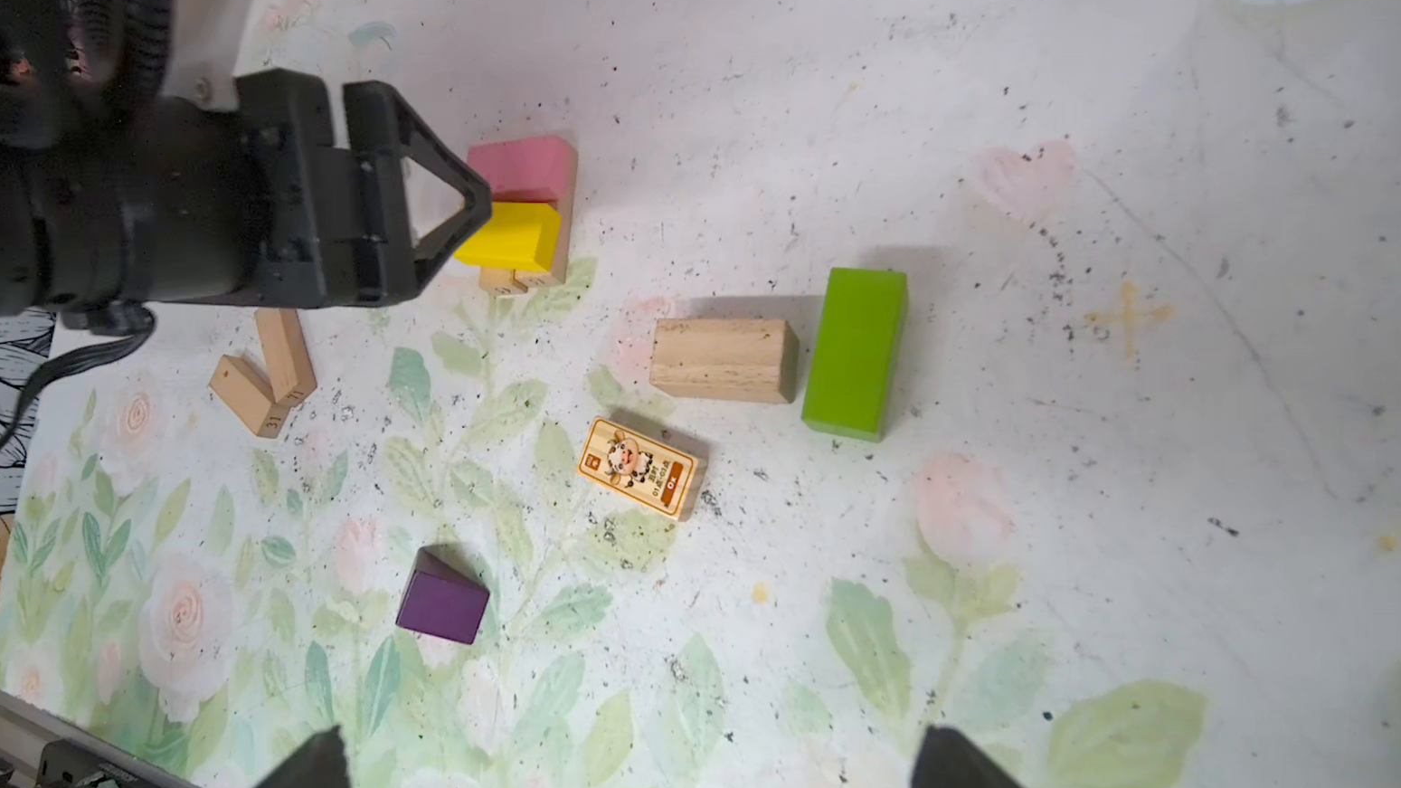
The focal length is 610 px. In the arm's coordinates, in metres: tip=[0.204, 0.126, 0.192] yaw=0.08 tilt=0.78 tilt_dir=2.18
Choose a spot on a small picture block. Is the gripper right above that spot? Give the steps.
Small picture block: pixel (636, 467)
Going straight down, the gripper lands at: (820, 620)
Offset right in the picture ≈ -0.079 m
Offset up in the picture ≈ 0.063 m
Picture right, in the arm's axes = (cos(yaw), sin(yaw)) = (cos(0.08), sin(0.08)) = (0.997, 0.080)
Picture up, in the arm's axes = (-sin(yaw), cos(yaw)) = (-0.080, 0.997)
Move = offset right · picture right + offset up · picture up = -0.079 · (0.997, 0.080) + 0.063 · (-0.080, 0.997) = (-0.084, 0.056) m
Target = tip + move = (0.204, 0.126) + (-0.084, 0.056) = (0.120, 0.182) m
Length of the move = √((-0.084)² + 0.056²) = 0.101 m
Lined up (within 0.02 m)? 0.101 ≥ 0.02, so no
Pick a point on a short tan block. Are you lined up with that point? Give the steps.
Short tan block: pixel (724, 358)
Going straight down, the gripper lands at: (820, 620)
Offset right in the picture ≈ -0.030 m
Offset up in the picture ≈ 0.103 m
Picture right, in the arm's axes = (cos(yaw), sin(yaw)) = (cos(0.08), sin(0.08)) = (0.997, 0.080)
Picture up, in the arm's axes = (-sin(yaw), cos(yaw)) = (-0.080, 0.997)
Move = offset right · picture right + offset up · picture up = -0.030 · (0.997, 0.080) + 0.103 · (-0.080, 0.997) = (-0.038, 0.100) m
Target = tip + move = (0.204, 0.126) + (-0.038, 0.100) = (0.166, 0.226) m
Length of the move = √((-0.038)² + 0.100²) = 0.107 m
Lined up (within 0.02 m)? 0.107 ≥ 0.02, so no
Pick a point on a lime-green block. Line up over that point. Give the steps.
Lime-green block: pixel (854, 354)
Going straight down, the gripper lands at: (820, 620)
Offset right in the picture ≈ 0.023 m
Offset up in the picture ≈ 0.098 m
Picture right, in the arm's axes = (cos(yaw), sin(yaw)) = (cos(0.08), sin(0.08)) = (0.997, 0.080)
Picture up, in the arm's axes = (-sin(yaw), cos(yaw)) = (-0.080, 0.997)
Move = offset right · picture right + offset up · picture up = 0.023 · (0.997, 0.080) + 0.098 · (-0.080, 0.997) = (0.015, 0.100) m
Target = tip + move = (0.204, 0.126) + (0.015, 0.100) = (0.219, 0.226) m
Length of the move = √(0.015² + 0.100²) = 0.101 m
Lined up already (within 0.02 m)? 0.101 ≥ 0.02, so no
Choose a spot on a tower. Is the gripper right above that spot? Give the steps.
Tower: pixel (514, 226)
Going straight down, the gripper lands at: (820, 620)
Offset right in the picture ≈ -0.144 m
Offset up in the picture ≈ 0.185 m
Picture right, in the arm's axes = (cos(yaw), sin(yaw)) = (cos(0.08), sin(0.08)) = (0.997, 0.080)
Picture up, in the arm's axes = (-sin(yaw), cos(yaw)) = (-0.080, 0.997)
Move = offset right · picture right + offset up · picture up = -0.144 · (0.997, 0.080) + 0.185 · (-0.080, 0.997) = (-0.158, 0.173) m
Target = tip + move = (0.204, 0.126) + (-0.158, 0.173) = (0.046, 0.299) m
Length of the move = √((-0.158)² + 0.173²) = 0.234 m
Lined up (within 0.02 m)? 0.234 ≥ 0.02, so no
